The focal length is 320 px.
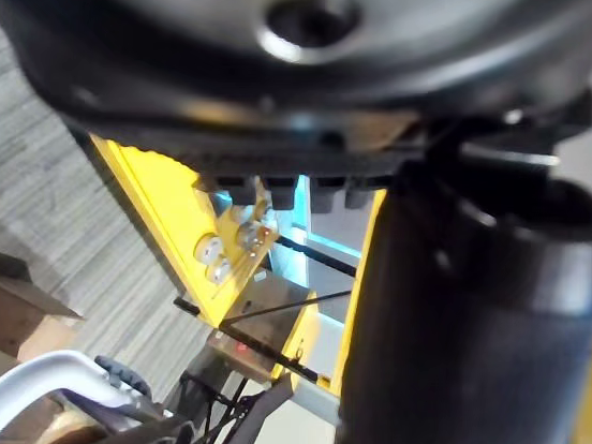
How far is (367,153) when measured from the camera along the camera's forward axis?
61 millimetres

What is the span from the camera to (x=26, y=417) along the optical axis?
0.256 meters

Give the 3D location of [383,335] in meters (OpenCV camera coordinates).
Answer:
(0.017, 0.022, 0.062)

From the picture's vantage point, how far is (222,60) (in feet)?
0.150

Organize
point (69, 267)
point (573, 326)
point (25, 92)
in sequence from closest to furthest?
point (573, 326), point (25, 92), point (69, 267)

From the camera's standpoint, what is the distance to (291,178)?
0.090 metres

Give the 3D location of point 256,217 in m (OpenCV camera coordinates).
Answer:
(-0.161, -0.017, 1.323)

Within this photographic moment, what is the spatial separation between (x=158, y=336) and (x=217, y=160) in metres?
1.684

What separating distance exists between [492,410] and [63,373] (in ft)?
1.141

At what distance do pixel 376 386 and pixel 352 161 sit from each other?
0.046 m

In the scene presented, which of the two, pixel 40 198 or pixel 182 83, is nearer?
pixel 182 83

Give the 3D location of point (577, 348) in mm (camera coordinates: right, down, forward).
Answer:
(41, 18, 44)

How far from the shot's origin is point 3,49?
627 millimetres

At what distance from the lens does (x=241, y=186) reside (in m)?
0.092

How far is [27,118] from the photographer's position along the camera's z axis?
0.707m

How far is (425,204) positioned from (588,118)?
0.029 m

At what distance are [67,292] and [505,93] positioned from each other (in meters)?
1.171

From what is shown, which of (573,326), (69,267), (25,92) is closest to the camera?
(573,326)

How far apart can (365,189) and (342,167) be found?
0.021 meters

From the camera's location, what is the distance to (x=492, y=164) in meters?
0.050

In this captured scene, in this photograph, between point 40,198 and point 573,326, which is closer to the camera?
point 573,326

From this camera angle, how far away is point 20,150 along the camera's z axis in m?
0.716

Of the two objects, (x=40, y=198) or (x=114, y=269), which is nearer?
(x=40, y=198)
